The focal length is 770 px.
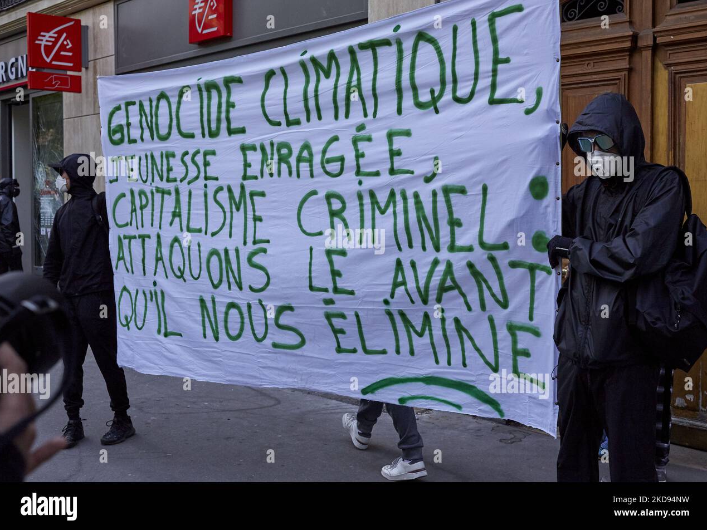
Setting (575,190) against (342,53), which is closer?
(575,190)

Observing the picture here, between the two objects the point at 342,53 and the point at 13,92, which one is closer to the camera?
the point at 342,53

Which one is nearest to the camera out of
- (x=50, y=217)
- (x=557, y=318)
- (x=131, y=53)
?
(x=557, y=318)

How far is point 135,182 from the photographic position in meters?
5.24

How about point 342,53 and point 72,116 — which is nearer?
point 342,53

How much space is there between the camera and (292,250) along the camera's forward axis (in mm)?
4348

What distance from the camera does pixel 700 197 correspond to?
4.92m

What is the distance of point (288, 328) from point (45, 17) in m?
8.80

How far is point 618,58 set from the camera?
5.33 metres

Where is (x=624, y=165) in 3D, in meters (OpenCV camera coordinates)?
(1.10, -0.41, 3.13)

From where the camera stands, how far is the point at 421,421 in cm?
582

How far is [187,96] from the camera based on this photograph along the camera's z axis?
15.9 ft

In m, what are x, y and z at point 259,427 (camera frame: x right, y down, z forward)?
(-0.70, 1.23, 5.79)

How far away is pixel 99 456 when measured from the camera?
5123mm

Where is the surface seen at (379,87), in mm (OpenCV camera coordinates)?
(135, -915, 3956)

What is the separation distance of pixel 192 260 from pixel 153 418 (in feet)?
5.91

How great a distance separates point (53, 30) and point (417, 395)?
943 centimetres

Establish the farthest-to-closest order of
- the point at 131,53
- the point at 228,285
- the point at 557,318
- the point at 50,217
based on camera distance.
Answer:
1. the point at 50,217
2. the point at 131,53
3. the point at 228,285
4. the point at 557,318

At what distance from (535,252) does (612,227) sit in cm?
37

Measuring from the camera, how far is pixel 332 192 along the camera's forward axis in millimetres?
4176

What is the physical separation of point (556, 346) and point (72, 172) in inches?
144

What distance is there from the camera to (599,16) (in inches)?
216

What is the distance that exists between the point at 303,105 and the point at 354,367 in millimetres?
1478
